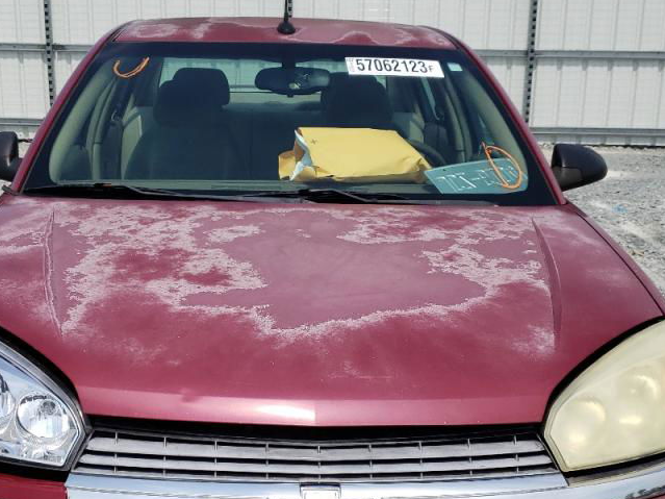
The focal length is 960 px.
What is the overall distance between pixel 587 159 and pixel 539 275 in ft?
3.70

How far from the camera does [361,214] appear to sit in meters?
2.56

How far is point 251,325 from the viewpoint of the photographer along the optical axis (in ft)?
6.04

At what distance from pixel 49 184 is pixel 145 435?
124cm

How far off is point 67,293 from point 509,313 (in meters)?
0.90

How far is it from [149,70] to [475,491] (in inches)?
78.7

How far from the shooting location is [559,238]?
2433mm

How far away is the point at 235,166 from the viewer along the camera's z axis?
9.26ft

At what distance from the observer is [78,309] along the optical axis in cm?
189

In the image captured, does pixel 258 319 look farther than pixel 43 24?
No

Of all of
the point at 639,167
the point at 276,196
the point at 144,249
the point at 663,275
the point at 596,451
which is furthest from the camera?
the point at 639,167

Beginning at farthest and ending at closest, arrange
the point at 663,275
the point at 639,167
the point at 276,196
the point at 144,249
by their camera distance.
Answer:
the point at 639,167, the point at 663,275, the point at 276,196, the point at 144,249

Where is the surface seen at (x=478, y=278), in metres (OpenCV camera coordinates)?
(0.32, 0.07, 2.13)

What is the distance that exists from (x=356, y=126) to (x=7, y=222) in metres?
1.14

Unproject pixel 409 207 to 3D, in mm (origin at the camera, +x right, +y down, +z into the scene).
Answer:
(208, -110, 2649)

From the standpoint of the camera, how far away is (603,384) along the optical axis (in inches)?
71.6

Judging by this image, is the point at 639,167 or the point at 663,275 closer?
the point at 663,275

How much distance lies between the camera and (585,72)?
42.1 feet

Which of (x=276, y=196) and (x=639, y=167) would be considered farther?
(x=639, y=167)

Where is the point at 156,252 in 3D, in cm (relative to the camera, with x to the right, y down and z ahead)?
(-40, 1, 219)

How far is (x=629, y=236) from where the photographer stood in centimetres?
751

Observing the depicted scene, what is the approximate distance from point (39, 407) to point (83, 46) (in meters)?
11.7

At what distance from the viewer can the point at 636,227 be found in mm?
7901
